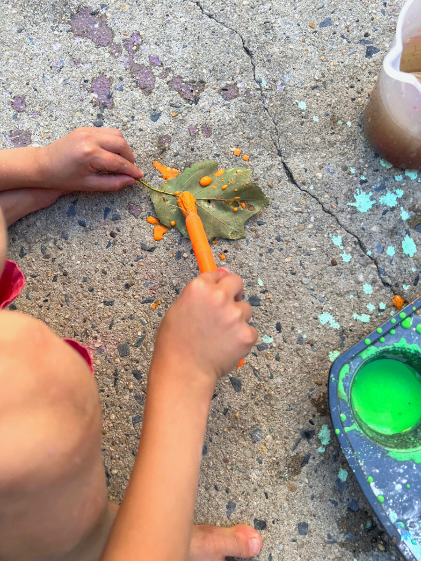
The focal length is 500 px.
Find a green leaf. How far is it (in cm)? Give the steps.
Position in the image: (211, 199)
Edge pixels: (151, 197), (267, 202)
Size in the image = √((267 - 151)² + (202 - 197)²) = 116 px
Actual size ≈ 10.0 cm
Distance from the camera = focal length · actual size / size in the image = 500 · 10.0 / 116 = 43.1 cm
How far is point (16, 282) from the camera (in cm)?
39.0
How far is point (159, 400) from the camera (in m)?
0.32
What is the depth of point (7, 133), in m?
0.47
